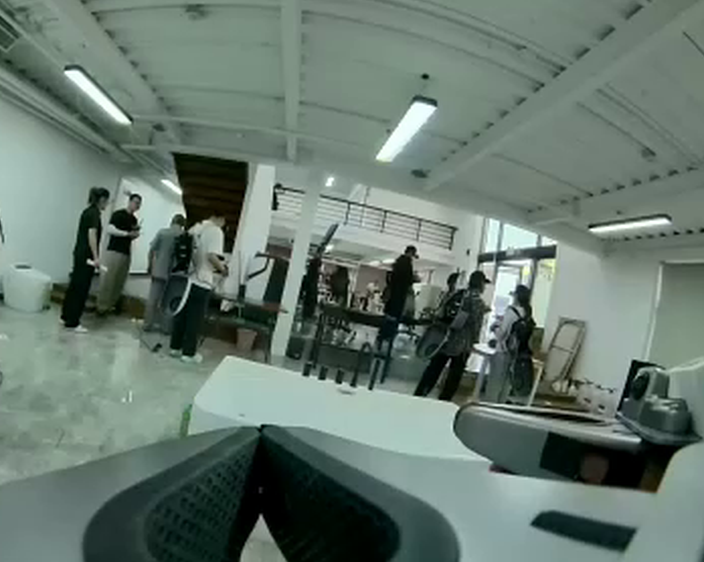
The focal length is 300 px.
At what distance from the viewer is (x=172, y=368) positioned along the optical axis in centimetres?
252.4

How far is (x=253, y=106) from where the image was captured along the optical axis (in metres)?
3.097

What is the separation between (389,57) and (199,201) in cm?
403.6

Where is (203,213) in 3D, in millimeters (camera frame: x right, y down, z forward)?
(-2599, -1242, 4940)

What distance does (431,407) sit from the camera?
6.355ft

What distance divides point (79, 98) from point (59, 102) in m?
0.266

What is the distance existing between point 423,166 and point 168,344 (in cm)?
414.8

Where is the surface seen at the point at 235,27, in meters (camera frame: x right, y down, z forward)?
(-0.772, -2.004, 1.861)

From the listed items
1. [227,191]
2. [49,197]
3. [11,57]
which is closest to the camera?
[11,57]

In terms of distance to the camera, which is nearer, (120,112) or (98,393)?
(98,393)

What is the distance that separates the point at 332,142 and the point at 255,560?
3924mm

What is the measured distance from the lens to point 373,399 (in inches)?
72.84

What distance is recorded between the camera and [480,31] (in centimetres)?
180.5

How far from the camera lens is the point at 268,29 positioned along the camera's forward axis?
6.283 ft

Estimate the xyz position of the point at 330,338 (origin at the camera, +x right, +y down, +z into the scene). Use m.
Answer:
(-0.293, 0.846, 4.490)

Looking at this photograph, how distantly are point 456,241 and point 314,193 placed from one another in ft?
9.066

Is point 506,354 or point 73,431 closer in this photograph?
point 73,431

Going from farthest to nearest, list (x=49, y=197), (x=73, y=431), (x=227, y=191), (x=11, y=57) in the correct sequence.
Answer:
(x=227, y=191) → (x=49, y=197) → (x=11, y=57) → (x=73, y=431)

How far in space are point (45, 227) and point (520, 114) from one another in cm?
565.2

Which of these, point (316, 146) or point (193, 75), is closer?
point (193, 75)

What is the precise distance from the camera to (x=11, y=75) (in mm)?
1413

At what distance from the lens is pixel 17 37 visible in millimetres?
1164

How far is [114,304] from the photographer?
11.410 feet
